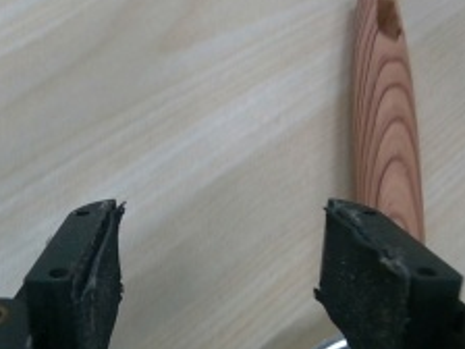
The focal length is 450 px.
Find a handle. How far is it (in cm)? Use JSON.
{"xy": [389, 109], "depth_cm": 15.2}
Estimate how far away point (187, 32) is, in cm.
16.8
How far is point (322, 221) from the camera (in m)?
0.148
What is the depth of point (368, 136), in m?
0.150
